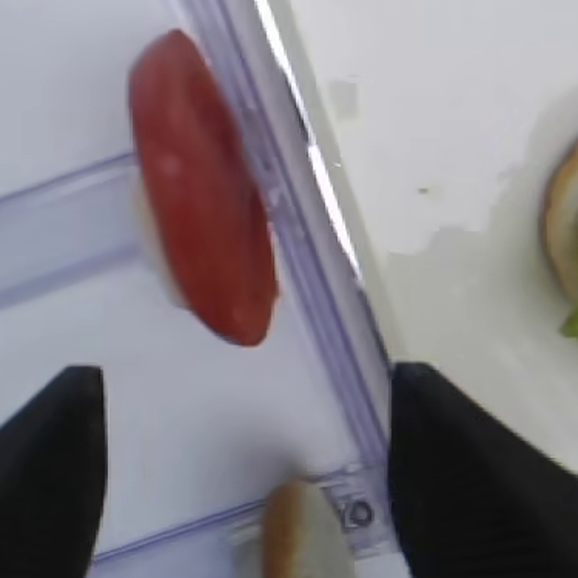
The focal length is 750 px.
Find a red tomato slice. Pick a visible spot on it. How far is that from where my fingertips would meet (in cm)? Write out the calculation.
Where the fingertips would meet: at (250, 418), depth ≈ 12.1 cm
Red tomato slice: at (202, 191), depth ≈ 17.9 cm
Forward = object depth − fingertip depth = 17.9 − 12.1 = 5.8 cm
Right of the fingertips ≈ -1.1 cm
Down from the fingertips ≈ -4.0 cm
Total distance = √(forward² + right² + down²) = √(5.8² + (-1.1)² + (-4.0)²) = 7.1 cm
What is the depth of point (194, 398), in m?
0.270
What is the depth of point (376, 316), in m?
0.238
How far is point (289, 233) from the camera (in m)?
0.248
